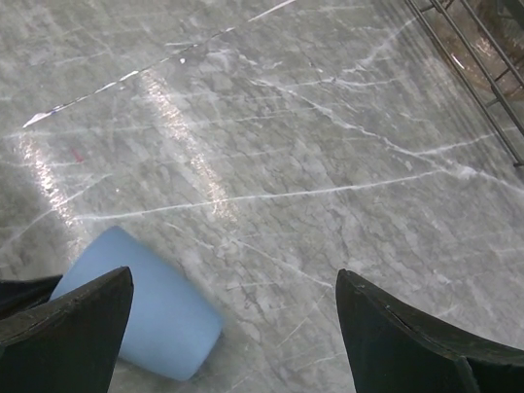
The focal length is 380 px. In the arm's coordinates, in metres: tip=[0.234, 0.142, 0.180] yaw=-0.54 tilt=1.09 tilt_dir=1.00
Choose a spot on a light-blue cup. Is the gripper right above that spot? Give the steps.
Light-blue cup: pixel (174, 326)
Going straight down, the gripper lands at: (229, 297)
Gap right in the image: about -0.036 m
Gap up in the image: about -0.022 m
Image right, in the arm's axes = (cos(yaw), sin(yaw)) = (cos(-0.54), sin(-0.54)) = (0.858, -0.514)
Image up, in the arm's axes = (-sin(yaw), cos(yaw)) = (0.514, 0.858)
Move = gap right * image right + gap up * image up = -0.036 * (0.858, -0.514) + (-0.022) * (0.514, 0.858) = (-0.042, 0.000) m
New position = tip + move = (0.234, 0.142) + (-0.042, 0.000) = (0.192, 0.142) m
Distance to move = sqrt((-0.042)^2 + 0.000^2) = 0.042 m
Lined up (within 0.02 m)? 0.042 >= 0.02, so no
